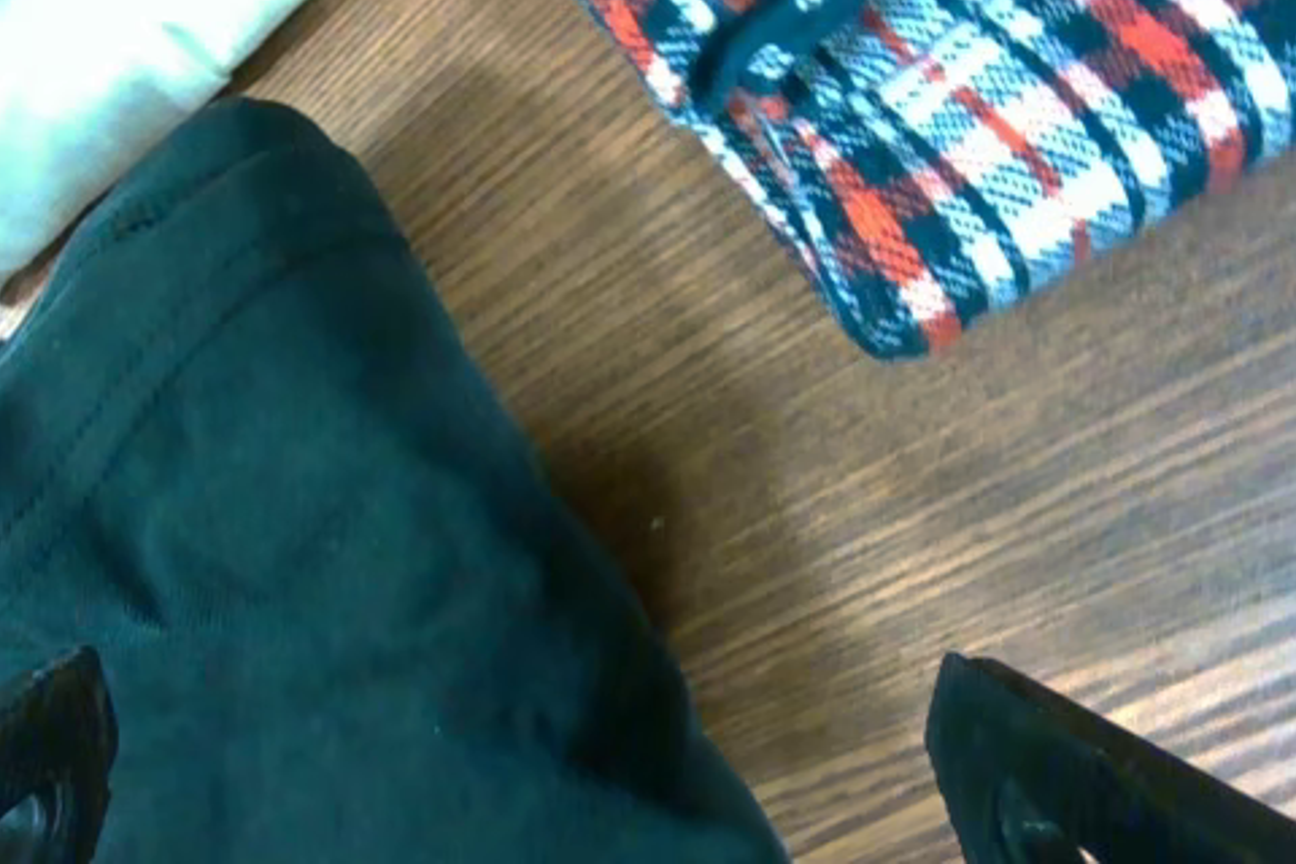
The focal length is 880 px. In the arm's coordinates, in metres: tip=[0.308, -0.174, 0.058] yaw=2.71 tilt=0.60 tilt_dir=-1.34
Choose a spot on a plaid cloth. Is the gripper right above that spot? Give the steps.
Plaid cloth: at (973, 71)
Going straight down, the gripper lands at: (656, 606)
Offset right in the image ≈ 0.044 m
Offset up in the image ≈ 0.074 m
Image right, in the arm's axes = (cos(yaw), sin(yaw)) = (cos(2.71), sin(2.71)) = (-0.908, 0.418)
Image up, in the arm's axes = (-sin(yaw), cos(yaw)) = (-0.418, -0.908)
Move = offset right * image right + offset up * image up = 0.044 * (-0.908, 0.418) + 0.074 * (-0.418, -0.908) = (-0.071, -0.049) m
Goal = tip + move = (0.308, -0.174) + (-0.071, -0.049) = (0.237, -0.223) m
Length of the move = sqrt((-0.071)^2 + (-0.049)^2) = 0.086 m
Lined up (within 0.02 m)? 0.086 >= 0.02, so no
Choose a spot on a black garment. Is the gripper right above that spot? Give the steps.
Black garment: at (217, 487)
Going straight down, the gripper lands at: (656, 606)
Offset right in the image ≈ -0.064 m
Offset up in the image ≈ 0.018 m
Image right, in the arm's axes = (cos(yaw), sin(yaw)) = (cos(2.71), sin(2.71)) = (-0.908, 0.418)
Image up, in the arm's axes = (-sin(yaw), cos(yaw)) = (-0.418, -0.908)
Move = offset right * image right + offset up * image up = -0.064 * (-0.908, 0.418) + 0.018 * (-0.418, -0.908) = (0.051, -0.043) m
Goal = tip + move = (0.308, -0.174) + (0.051, -0.043) = (0.359, -0.217) m
Length of the move = sqrt(0.051^2 + (-0.043)^2) = 0.067 m
Lined up (within 0.02 m)? 0.067 >= 0.02, so no
